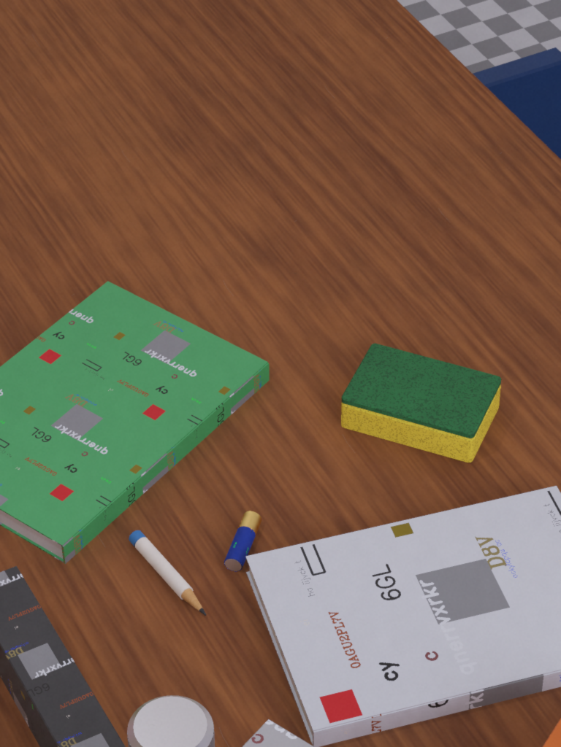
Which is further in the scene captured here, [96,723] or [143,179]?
[143,179]

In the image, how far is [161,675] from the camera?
4.846ft

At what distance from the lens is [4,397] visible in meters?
1.660

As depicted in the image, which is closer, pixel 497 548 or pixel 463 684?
pixel 463 684

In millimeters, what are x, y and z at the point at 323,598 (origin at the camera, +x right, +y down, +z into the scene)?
(31, 162, 1504)

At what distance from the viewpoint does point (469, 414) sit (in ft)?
5.319

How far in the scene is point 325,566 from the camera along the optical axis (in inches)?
60.12

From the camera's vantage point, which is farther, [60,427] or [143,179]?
[143,179]

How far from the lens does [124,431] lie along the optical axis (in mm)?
1631

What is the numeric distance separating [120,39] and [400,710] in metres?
0.879

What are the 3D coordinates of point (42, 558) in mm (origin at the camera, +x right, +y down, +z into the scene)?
(-178, 138, 1560)

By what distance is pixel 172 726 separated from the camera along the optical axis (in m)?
1.277

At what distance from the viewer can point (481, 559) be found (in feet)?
5.021

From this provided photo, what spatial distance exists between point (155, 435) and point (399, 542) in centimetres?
21.6

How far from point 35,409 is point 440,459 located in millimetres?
320

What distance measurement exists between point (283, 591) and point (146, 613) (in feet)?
0.333

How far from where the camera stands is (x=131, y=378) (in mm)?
1675

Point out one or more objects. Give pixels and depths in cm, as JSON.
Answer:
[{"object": "sponge", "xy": [421, 402], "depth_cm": 163.2}, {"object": "marker", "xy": [164, 569], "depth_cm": 153.7}]
